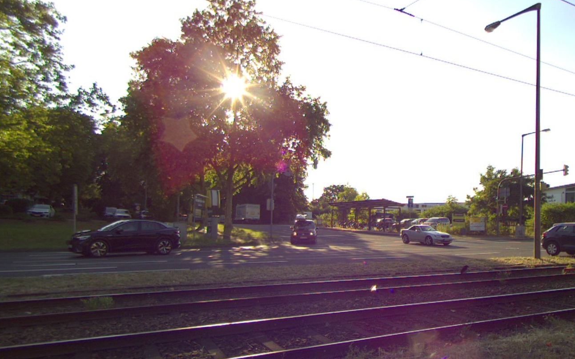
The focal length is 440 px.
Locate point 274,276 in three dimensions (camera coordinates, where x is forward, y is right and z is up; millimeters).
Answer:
(10644, -306, -2271)

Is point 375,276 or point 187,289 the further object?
point 375,276

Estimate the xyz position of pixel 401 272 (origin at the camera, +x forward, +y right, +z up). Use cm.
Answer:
(1208, 325, -253)

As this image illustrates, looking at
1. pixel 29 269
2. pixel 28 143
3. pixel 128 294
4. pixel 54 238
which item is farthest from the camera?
pixel 28 143

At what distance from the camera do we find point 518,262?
47.2ft

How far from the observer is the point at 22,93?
26.6 metres

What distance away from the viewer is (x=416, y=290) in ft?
29.6

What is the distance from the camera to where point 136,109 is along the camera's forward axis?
128 feet

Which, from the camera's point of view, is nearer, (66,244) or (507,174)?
(66,244)

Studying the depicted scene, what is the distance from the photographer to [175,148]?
30192mm

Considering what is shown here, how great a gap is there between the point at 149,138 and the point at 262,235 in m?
12.6

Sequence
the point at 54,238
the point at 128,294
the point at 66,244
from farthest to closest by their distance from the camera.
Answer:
the point at 54,238 → the point at 66,244 → the point at 128,294

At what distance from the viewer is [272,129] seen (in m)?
38.2

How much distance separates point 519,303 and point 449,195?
204 feet

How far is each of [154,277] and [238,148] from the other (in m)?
33.6

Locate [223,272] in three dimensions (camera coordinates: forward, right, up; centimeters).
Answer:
(1092, -158, -221)

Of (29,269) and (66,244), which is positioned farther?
(66,244)

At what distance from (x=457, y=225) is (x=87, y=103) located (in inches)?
1309

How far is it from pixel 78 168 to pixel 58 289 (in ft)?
190

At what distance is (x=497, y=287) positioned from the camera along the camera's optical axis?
9.39 metres

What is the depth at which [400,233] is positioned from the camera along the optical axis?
30454 millimetres

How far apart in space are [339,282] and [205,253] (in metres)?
10.0

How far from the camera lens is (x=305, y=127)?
37.4 m
